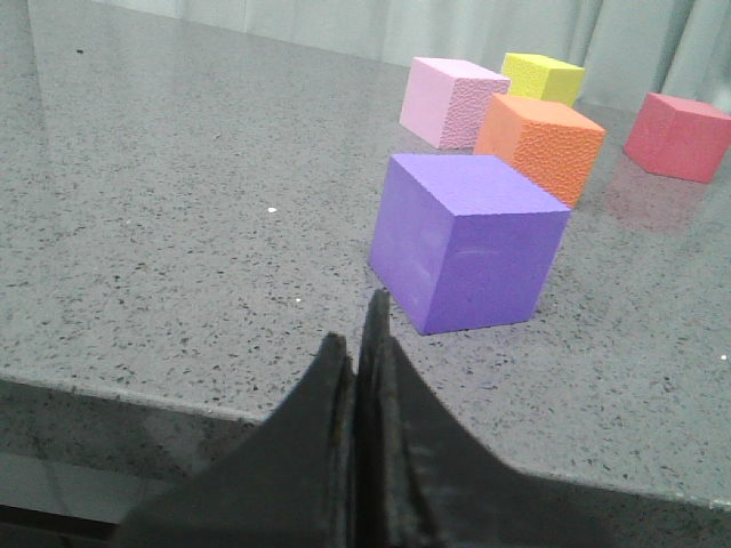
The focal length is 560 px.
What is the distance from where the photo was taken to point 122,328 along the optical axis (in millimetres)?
213

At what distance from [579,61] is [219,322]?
26.45 inches

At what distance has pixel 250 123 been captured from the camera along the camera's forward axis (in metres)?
0.441

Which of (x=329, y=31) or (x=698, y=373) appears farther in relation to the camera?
(x=329, y=31)

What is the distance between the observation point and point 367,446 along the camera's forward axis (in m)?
0.099

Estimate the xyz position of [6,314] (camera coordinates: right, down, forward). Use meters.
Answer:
(-0.133, 0.024, 0.208)

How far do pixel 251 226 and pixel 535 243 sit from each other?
146 mm

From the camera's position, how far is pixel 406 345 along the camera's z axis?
0.234 meters

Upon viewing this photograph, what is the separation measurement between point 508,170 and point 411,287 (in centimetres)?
7.6

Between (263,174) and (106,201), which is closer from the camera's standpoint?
(106,201)

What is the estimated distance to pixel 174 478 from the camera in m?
0.198

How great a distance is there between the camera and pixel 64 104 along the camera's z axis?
40.4cm

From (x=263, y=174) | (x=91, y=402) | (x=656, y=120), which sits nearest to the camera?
(x=91, y=402)

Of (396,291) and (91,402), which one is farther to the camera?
(396,291)

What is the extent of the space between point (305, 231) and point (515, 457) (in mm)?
162

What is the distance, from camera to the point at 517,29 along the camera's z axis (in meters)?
0.724

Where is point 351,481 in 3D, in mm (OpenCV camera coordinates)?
(-3, 39, 93)

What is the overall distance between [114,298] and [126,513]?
8.0 centimetres

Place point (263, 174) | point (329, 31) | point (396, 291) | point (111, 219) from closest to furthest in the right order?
point (396, 291)
point (111, 219)
point (263, 174)
point (329, 31)

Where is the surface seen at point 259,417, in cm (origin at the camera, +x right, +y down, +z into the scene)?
(-3.5, 5.6, 18.6)

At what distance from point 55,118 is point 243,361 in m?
0.268

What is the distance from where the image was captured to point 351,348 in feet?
0.744

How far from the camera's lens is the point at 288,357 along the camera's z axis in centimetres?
21.4
